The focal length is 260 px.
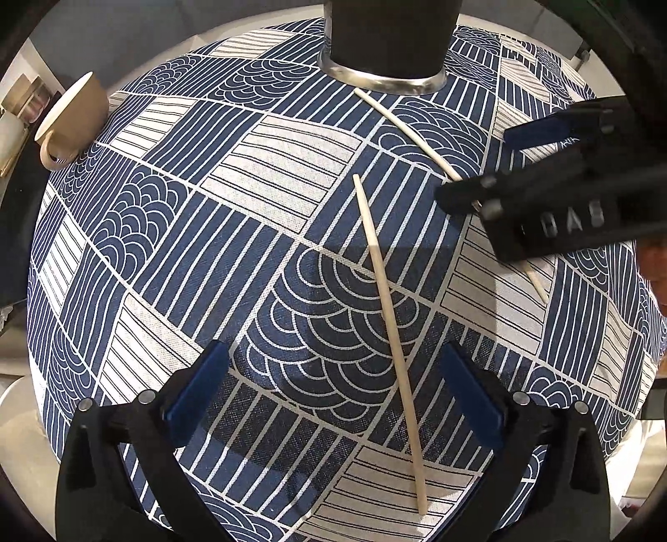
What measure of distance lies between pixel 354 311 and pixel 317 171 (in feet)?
0.265

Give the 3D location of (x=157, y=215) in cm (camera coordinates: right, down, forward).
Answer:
(-11.2, -3.6, 13.3)

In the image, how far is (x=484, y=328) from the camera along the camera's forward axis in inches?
4.53

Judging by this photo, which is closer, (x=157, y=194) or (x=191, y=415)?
(x=191, y=415)

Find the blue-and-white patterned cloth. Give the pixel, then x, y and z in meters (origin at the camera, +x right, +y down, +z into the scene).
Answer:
(175,233), at (-0.092, -0.023, 0.130)

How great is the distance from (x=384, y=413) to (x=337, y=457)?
0.032 meters

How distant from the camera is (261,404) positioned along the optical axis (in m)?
0.107

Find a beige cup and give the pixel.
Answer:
[71,117]

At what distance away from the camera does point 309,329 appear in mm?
116

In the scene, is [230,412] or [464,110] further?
[464,110]

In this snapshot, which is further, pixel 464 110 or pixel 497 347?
pixel 464 110

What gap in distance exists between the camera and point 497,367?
0.359ft

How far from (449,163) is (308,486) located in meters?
0.202

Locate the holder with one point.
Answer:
(383, 42)

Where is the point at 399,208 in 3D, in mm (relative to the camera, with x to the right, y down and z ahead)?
(36, -35, 132)

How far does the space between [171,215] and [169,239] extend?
0.053 ft

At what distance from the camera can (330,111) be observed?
0.153m

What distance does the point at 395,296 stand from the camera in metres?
0.120

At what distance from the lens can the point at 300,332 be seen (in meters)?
0.116

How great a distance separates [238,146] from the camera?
0.477ft
